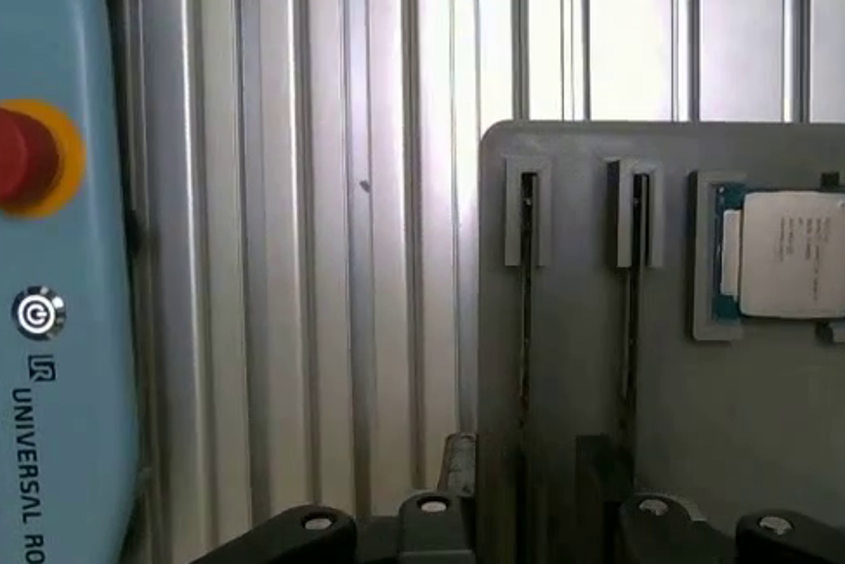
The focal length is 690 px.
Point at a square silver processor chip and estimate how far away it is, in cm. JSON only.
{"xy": [797, 233], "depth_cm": 22.5}
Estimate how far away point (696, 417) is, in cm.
24.2
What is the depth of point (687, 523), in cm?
10.0
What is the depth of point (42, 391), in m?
0.22
